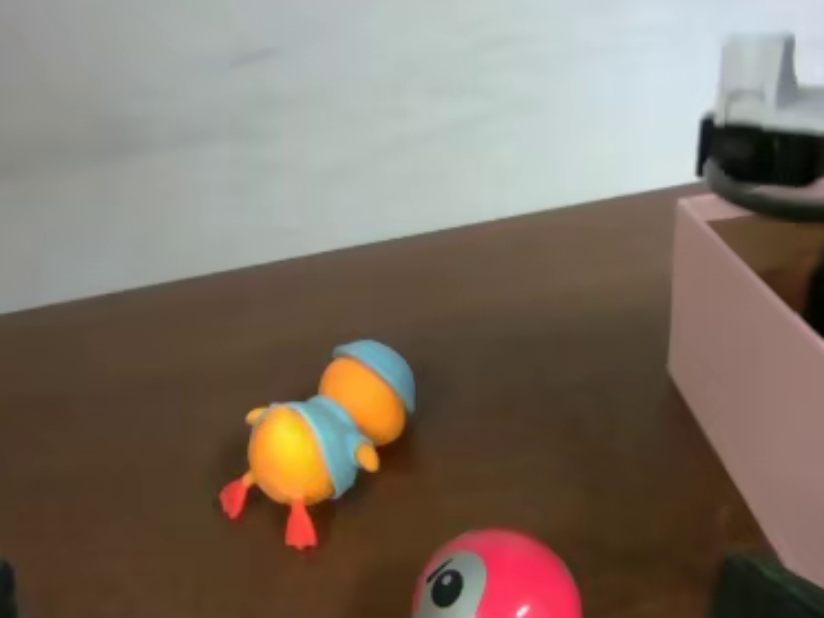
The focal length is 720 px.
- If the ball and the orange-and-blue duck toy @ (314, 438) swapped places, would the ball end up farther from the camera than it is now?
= yes
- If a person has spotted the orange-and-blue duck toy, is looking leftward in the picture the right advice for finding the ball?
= no
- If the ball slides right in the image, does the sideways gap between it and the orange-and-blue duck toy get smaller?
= no
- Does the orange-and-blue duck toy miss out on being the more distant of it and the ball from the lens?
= no
